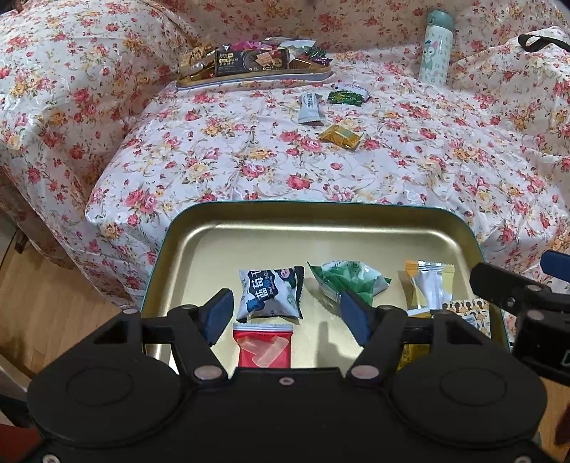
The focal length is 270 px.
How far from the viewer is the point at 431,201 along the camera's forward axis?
27.3cm

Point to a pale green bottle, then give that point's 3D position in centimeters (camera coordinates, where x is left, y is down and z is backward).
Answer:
(436, 46), at (-32.2, -40.3, -40.4)

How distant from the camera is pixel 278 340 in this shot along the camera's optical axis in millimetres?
202

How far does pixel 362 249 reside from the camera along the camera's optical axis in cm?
26.2

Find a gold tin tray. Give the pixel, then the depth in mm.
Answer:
(270, 232), 276 mm

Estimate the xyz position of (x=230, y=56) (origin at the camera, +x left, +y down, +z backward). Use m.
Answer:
(0.108, -0.332, -0.415)

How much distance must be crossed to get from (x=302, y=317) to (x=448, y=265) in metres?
0.150

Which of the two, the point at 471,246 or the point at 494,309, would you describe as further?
the point at 471,246

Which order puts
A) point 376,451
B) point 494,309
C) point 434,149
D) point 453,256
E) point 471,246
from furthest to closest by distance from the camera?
point 434,149
point 453,256
point 471,246
point 494,309
point 376,451

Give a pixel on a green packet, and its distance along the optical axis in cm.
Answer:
[345,282], 20.9 cm

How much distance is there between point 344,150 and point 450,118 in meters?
0.255

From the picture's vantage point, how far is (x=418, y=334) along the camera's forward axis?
0.086 metres

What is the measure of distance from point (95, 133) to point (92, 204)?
0.467ft

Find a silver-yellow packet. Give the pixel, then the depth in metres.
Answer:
[429, 289], 0.211 metres

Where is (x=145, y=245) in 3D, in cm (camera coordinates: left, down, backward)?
(17.3, 1.6, -29.0)

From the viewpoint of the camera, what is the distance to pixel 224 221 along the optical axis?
0.916 feet

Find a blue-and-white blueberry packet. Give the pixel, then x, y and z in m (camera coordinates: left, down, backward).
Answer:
(269, 293), at (0.015, 0.049, -0.209)

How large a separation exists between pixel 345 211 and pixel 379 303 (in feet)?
0.321

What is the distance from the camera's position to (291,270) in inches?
8.91

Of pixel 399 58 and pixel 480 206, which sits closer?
pixel 480 206

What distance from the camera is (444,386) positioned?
0.048m

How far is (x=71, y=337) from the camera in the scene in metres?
0.721

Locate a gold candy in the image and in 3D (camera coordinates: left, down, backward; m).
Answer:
(340, 137), at (-0.068, -0.122, -0.324)
